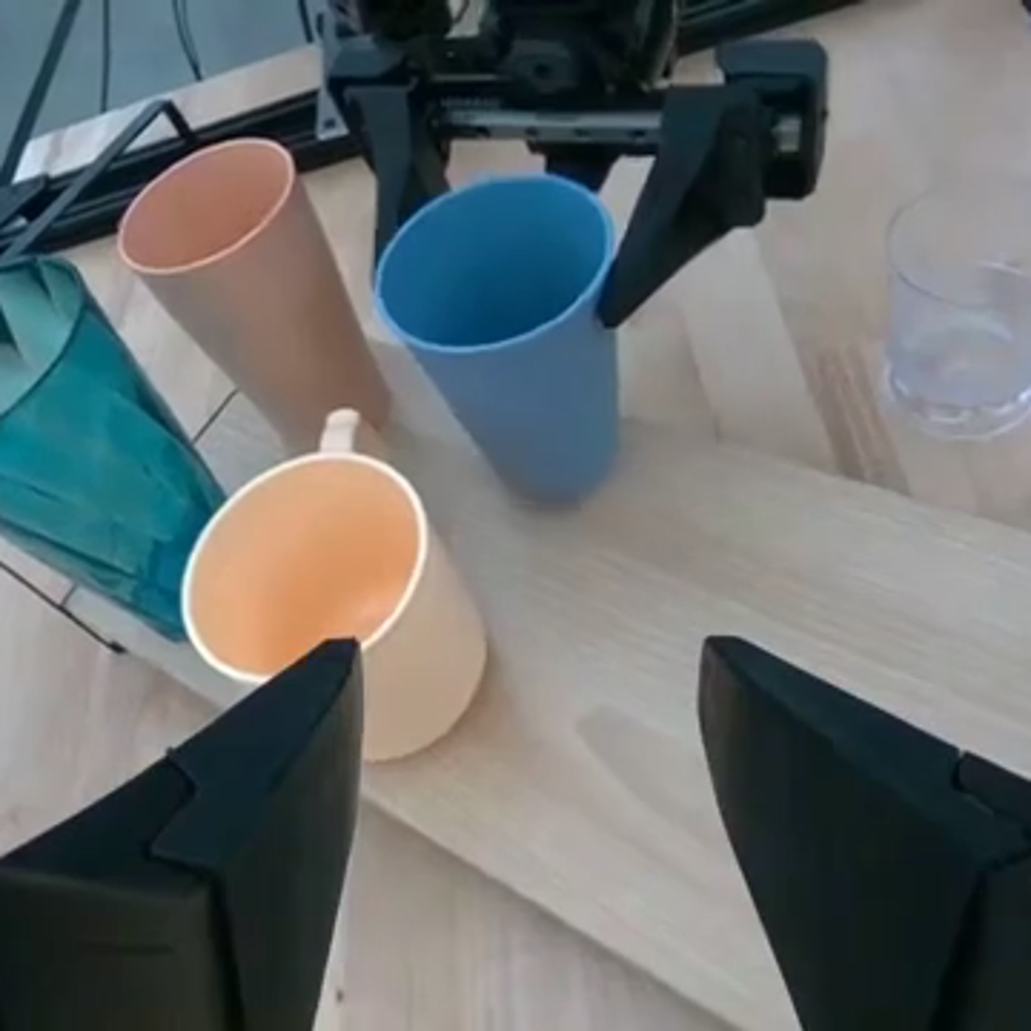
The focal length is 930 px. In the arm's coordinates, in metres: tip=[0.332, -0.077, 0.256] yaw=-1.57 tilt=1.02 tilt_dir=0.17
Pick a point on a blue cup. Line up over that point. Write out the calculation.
Blue cup: at (496, 259)
Where the gripper would land: (677, 1003)
Gap right in the picture ≈ -0.025 m
Gap up in the picture ≈ 0.231 m
Picture right, in the arm's axes = (cos(yaw), sin(yaw)) = (cos(-1.57), sin(-1.57)) = (0.001, -1.000)
Picture up, in the arm's axes = (-sin(yaw), cos(yaw)) = (1.000, 0.001)
Move = gap right × picture right + gap up × picture up = -0.025 × (0.001, -1.000) + 0.231 × (1.000, 0.001) = (0.231, 0.025) m
New position = tip + move = (0.332, -0.077) + (0.231, 0.025) = (0.563, -0.052) m
Length of the move = √(0.231² + 0.025²) = 0.232 m
Already lined up (within 0.02 m)? 0.232 ≥ 0.02, so no
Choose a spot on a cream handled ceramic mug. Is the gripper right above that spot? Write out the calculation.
Cream handled ceramic mug: at (319, 562)
Where the gripper would land: (677, 1003)
Gap right in the picture ≈ -0.106 m
Gap up in the picture ≈ 0.143 m
Picture right, in the arm's axes = (cos(yaw), sin(yaw)) = (cos(-1.57), sin(-1.57)) = (0.001, -1.000)
Picture up, in the arm's axes = (-sin(yaw), cos(yaw)) = (1.000, 0.001)
Move = gap right × picture right + gap up × picture up = -0.106 × (0.001, -1.000) + 0.143 × (1.000, 0.001) = (0.143, 0.106) m
New position = tip + move = (0.332, -0.077) + (0.143, 0.106) = (0.475, 0.029) m
Length of the move = √(0.143² + 0.106²) = 0.178 m
Lined up (within 0.02 m)? 0.178 ≥ 0.02, so no
